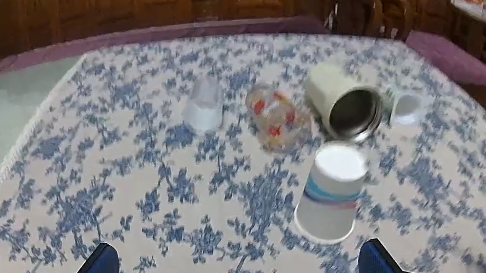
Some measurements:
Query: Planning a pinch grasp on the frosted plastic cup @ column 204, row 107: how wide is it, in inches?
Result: 2.0 inches
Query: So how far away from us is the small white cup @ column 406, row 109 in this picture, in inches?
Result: 17.7 inches
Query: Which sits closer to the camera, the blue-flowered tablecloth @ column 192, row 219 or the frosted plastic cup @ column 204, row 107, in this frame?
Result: the blue-flowered tablecloth
